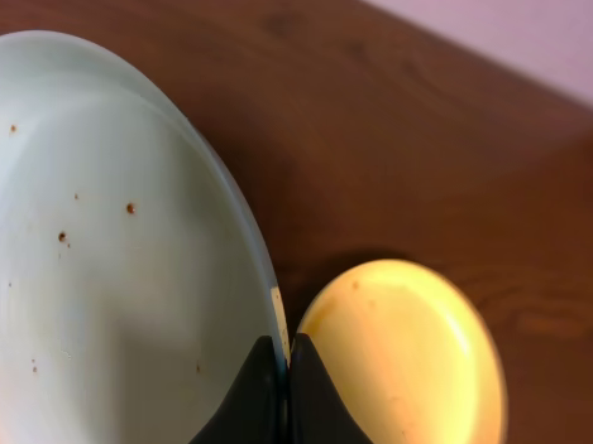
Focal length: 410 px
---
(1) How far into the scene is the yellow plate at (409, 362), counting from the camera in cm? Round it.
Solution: Approximately 32 cm
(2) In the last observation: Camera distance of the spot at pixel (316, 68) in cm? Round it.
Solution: Approximately 41 cm
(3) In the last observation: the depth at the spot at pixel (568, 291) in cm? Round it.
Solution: Approximately 46 cm
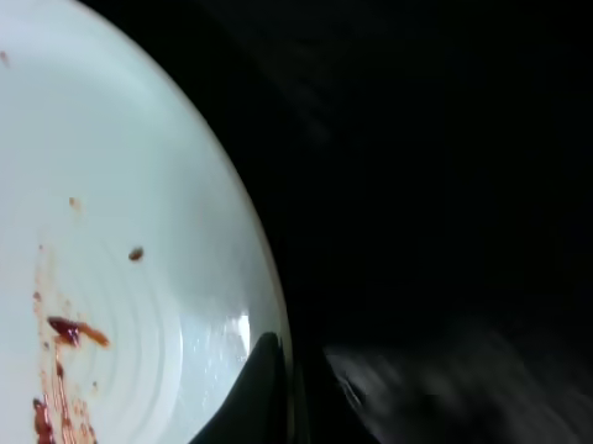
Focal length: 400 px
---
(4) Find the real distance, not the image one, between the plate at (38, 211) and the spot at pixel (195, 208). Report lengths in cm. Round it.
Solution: Approximately 5 cm
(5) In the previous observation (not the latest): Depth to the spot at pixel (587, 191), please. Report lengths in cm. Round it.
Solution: Approximately 54 cm
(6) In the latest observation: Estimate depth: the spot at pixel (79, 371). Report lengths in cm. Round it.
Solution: Approximately 12 cm
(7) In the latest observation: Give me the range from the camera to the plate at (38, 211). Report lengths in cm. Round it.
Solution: Approximately 11 cm
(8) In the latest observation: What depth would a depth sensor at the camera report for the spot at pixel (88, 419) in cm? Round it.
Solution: Approximately 12 cm
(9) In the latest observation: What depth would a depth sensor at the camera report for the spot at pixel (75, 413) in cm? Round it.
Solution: Approximately 12 cm
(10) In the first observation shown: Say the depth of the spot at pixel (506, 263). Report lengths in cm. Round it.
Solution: Approximately 43 cm
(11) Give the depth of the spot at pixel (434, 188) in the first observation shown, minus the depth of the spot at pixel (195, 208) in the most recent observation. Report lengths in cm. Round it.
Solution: 32 cm
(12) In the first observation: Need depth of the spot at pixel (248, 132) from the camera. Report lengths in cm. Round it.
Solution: Approximately 35 cm
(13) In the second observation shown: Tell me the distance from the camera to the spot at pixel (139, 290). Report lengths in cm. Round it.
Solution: Approximately 11 cm
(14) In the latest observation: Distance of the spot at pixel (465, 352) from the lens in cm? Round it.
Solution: Approximately 10 cm
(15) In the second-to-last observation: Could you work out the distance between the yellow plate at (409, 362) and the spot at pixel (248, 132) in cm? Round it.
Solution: Approximately 23 cm
